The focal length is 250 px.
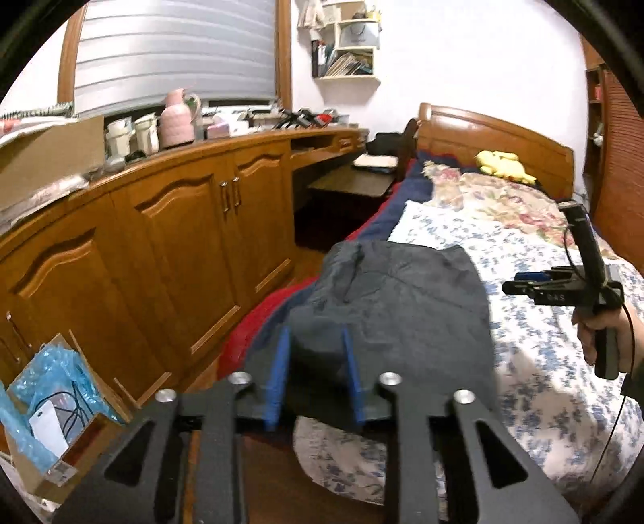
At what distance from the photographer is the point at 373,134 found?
1.619m

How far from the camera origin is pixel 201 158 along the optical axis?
52.0cm

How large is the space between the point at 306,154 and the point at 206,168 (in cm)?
52.9

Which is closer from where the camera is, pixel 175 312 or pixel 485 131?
pixel 175 312

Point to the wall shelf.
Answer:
[348,48]

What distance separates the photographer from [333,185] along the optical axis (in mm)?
1126

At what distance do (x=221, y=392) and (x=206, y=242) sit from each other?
0.617 meters

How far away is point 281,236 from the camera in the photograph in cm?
93.3

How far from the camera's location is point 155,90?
595 mm

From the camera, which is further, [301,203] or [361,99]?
[361,99]

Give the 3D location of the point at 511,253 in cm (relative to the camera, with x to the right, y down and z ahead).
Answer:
(47.1, -4.5, 46.1)

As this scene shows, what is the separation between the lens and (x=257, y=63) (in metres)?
0.986

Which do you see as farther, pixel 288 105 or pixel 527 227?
pixel 288 105

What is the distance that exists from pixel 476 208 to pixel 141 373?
116.9cm

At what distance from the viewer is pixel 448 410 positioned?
0.198 ft

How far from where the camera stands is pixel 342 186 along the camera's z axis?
1105mm

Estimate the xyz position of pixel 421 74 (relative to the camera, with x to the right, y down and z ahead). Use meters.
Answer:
(0.734, -1.376, 1.207)

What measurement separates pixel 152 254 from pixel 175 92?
555 millimetres
